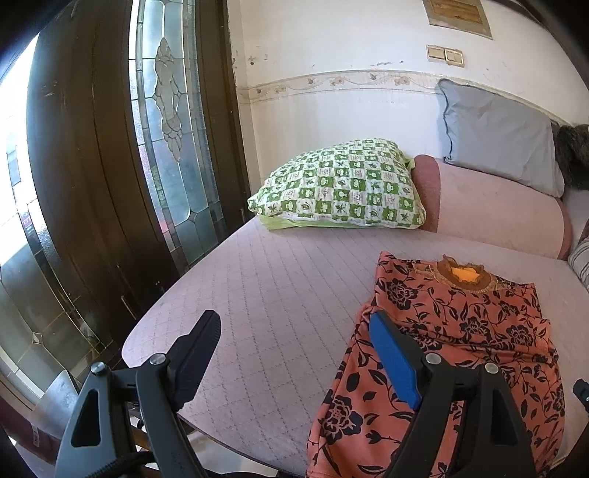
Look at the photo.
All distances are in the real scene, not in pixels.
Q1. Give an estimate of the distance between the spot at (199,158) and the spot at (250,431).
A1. 1.015 m

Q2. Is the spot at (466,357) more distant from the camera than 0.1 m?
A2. Yes

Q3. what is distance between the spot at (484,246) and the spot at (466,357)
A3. 0.510 m

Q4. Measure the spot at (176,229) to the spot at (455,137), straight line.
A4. 1.196 m

